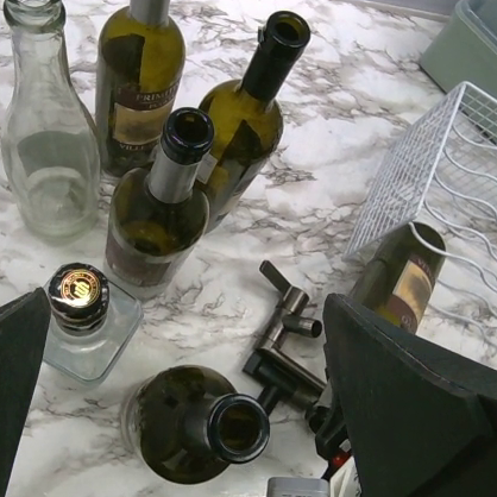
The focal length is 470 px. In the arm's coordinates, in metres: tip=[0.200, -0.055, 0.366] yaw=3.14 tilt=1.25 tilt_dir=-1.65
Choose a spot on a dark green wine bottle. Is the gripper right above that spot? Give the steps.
Dark green wine bottle: pixel (192, 428)
Spot straight below the gripper: (118, 384)
Offset right in the image ≈ 0.025 m
Offset up in the image ≈ -0.039 m
Image right, in the arm's axes = (cos(yaw), sin(yaw)) = (cos(3.14), sin(3.14)) = (-1.000, 0.002)
Image up, in the arm's axes = (-sin(yaw), cos(yaw)) = (-0.002, -1.000)
Move = offset right × image right + offset up × image up = 0.025 × (-1.000, 0.002) + (-0.039) × (-0.002, -1.000) = (-0.025, 0.039) m
Target = tip + move = (0.200, -0.055) + (-0.025, 0.039) = (0.175, -0.016) m
Length of the move = √((-0.025)² + 0.039²) = 0.046 m
Lined up (within 0.02 m)? 0.046 ≥ 0.02, so no
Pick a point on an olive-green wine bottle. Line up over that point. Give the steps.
Olive-green wine bottle: pixel (140, 45)
Spot straight below the gripper: (118, 384)
Offset right in the image ≈ -0.011 m (measured parallel to the ground, though from here the point appears right of the landing spot)
Offset up in the image ≈ 0.243 m
Image right, in the arm's axes = (cos(yaw), sin(yaw)) = (cos(3.14), sin(3.14)) = (-1.000, 0.002)
Image up, in the arm's axes = (-sin(yaw), cos(yaw)) = (-0.002, -1.000)
Move = offset right × image right + offset up × image up = -0.011 × (-1.000, 0.002) + 0.243 × (-0.002, -1.000) = (0.011, -0.243) m
Target = tip + move = (0.200, -0.055) + (0.011, -0.243) = (0.211, -0.298) m
Length of the move = √(0.011² + (-0.243)²) = 0.243 m
Lined up before moving (within 0.02 m)? 0.243 ≥ 0.02, so no
